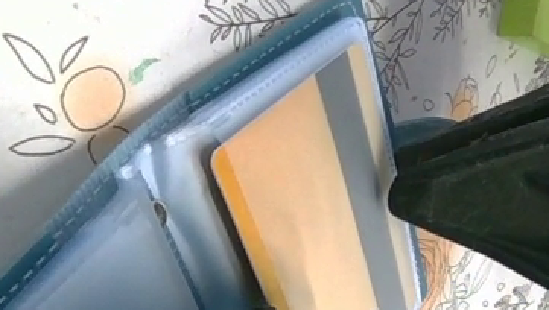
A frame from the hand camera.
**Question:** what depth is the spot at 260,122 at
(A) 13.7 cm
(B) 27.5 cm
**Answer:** A

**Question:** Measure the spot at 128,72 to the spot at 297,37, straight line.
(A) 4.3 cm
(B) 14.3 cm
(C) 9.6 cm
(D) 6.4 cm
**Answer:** A

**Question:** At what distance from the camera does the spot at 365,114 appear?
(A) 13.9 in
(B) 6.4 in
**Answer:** B

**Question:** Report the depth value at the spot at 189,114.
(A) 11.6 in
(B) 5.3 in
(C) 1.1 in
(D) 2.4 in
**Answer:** B

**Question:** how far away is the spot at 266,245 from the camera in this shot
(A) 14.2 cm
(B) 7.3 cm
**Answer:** A

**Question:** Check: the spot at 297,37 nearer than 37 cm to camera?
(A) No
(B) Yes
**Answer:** B

